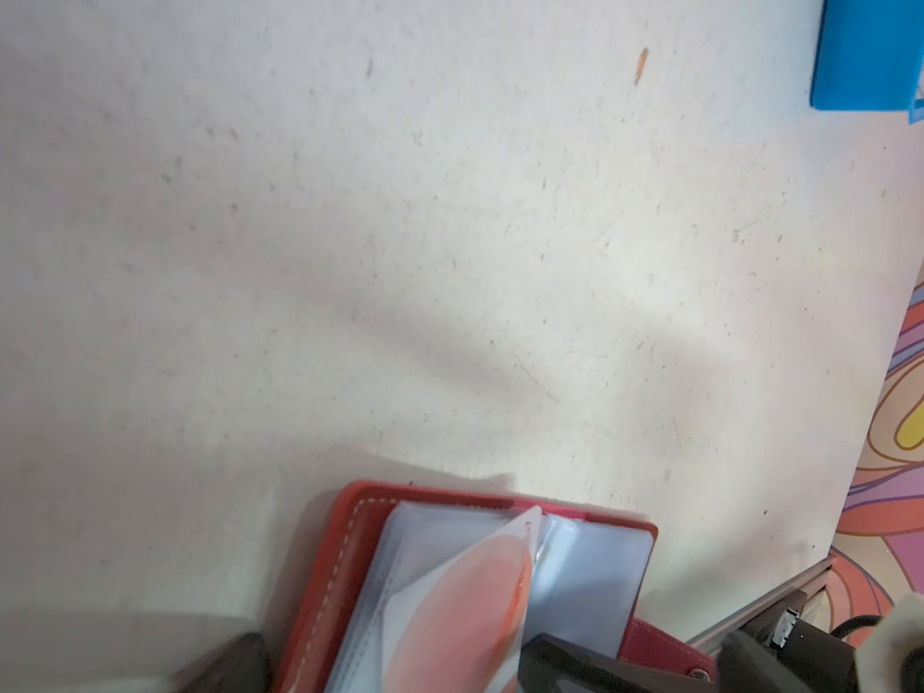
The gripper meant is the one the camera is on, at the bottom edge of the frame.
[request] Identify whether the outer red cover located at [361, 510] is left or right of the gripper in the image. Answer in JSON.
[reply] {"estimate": "left"}
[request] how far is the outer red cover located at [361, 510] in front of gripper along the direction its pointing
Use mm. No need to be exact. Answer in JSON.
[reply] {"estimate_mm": 14}
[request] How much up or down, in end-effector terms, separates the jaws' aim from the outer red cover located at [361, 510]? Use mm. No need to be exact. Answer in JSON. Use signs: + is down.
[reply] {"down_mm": -26}
